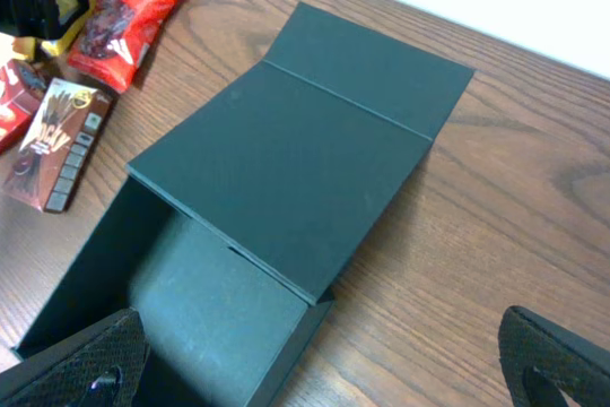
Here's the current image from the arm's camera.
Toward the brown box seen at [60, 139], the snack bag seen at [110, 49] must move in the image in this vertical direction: down.
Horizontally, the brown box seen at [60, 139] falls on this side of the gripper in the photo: left
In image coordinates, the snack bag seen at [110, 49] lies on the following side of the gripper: left.
